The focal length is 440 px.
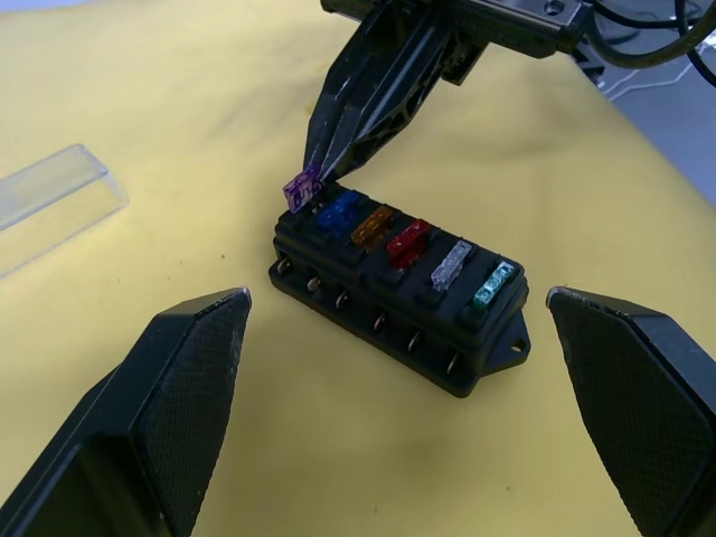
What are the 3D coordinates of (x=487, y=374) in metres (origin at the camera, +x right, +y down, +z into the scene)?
(0.046, 0.038, 0.156)

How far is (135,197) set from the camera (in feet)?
0.69

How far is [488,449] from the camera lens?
0.468ft

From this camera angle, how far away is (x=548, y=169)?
8.86 inches

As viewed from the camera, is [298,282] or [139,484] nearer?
[139,484]

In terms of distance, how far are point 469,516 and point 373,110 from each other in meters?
0.13

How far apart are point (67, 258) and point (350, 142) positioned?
135 mm

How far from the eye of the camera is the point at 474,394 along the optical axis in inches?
6.17

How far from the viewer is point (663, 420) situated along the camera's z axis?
2.56 inches

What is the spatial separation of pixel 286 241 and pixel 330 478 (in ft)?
0.28

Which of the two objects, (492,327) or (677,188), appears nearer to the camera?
(492,327)

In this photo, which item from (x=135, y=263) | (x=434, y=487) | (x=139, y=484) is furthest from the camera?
(x=135, y=263)

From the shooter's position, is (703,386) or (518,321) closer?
(703,386)

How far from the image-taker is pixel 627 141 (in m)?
0.24

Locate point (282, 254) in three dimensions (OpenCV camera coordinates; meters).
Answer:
(-0.030, -0.005, 0.177)

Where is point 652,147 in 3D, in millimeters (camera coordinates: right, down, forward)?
(160, -66, 237)

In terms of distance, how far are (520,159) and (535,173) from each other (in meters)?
0.01

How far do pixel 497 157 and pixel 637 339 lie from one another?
173 mm

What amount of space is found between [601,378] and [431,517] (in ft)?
0.24

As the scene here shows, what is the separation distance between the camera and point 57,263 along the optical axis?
0.620 feet

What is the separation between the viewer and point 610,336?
0.259 ft

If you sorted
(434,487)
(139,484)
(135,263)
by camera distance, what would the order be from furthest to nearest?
(135,263)
(434,487)
(139,484)

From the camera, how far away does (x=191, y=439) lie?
71 millimetres
